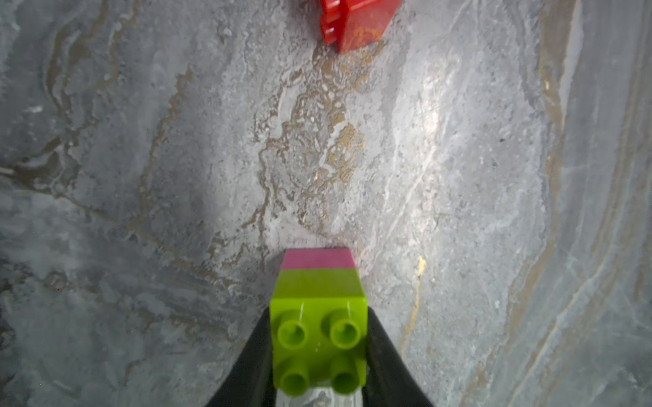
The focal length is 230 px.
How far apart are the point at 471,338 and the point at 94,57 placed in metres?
0.207

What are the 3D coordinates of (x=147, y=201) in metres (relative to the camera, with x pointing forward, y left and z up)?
(0.099, 0.076, -0.004)

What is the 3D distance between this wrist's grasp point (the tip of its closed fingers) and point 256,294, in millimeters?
34

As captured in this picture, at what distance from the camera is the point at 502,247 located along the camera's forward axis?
0.358 feet

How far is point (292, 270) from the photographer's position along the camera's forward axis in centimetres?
8.9

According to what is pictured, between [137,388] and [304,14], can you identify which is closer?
[304,14]

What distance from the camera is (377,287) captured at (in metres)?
0.110

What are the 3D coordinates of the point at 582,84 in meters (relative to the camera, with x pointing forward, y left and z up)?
(0.098, -0.113, 0.043)

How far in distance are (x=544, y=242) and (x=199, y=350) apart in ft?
0.574

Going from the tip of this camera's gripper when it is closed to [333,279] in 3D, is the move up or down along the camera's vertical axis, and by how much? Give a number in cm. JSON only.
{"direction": "up", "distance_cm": 2.1}

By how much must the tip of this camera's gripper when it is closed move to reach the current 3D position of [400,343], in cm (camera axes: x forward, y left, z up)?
(2.1, -4.0, -2.1)

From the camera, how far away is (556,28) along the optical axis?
0.308 feet

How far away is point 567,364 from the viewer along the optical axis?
0.122 meters

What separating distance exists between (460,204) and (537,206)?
0.037 m

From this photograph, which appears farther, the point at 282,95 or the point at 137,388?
the point at 137,388

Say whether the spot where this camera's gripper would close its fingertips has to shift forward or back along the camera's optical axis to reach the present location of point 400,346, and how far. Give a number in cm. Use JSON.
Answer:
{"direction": "forward", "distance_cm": 2.1}

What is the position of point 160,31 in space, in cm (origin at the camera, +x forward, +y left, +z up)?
(8.8, 6.2, 5.9)

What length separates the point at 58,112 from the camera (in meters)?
0.092

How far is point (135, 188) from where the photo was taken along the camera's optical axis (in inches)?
3.87

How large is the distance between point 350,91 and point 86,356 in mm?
172

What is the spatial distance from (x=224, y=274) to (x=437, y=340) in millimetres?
110

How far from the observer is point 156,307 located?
0.108 meters

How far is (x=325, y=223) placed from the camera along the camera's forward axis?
0.104m

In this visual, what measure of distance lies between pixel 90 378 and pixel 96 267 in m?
0.057
